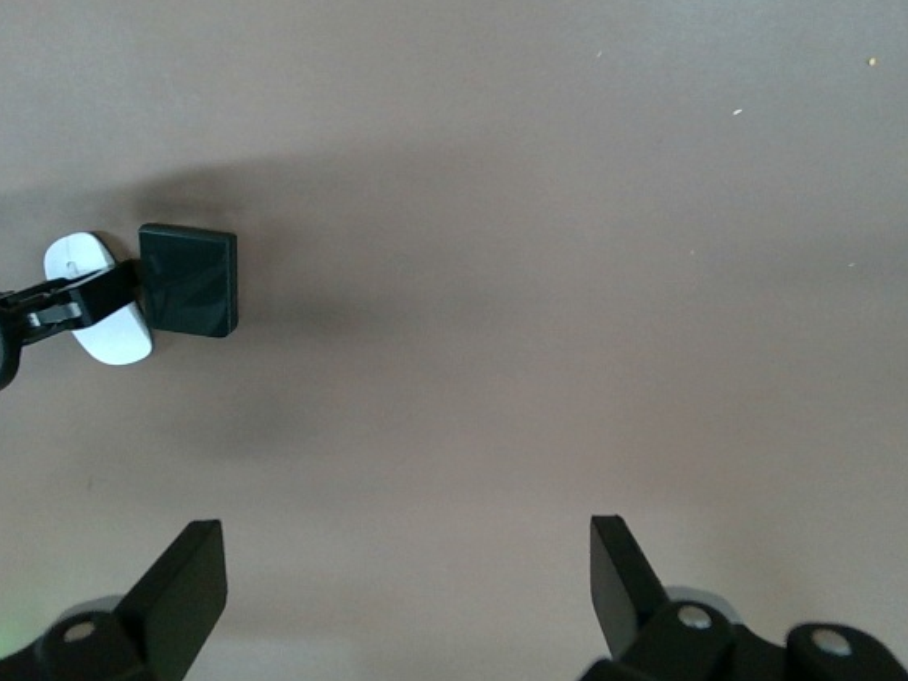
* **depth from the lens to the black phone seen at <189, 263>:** 47 cm
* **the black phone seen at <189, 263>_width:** 7 cm
